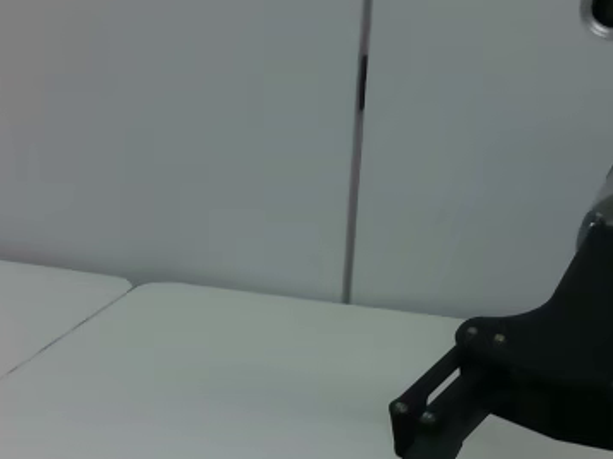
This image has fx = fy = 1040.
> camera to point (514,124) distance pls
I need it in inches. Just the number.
30.8
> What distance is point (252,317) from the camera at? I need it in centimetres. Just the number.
78.9
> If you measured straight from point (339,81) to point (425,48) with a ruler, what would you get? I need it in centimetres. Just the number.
6.8
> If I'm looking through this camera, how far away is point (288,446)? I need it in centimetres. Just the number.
58.4
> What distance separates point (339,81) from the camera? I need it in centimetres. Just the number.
80.3
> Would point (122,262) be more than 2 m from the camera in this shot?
Nope
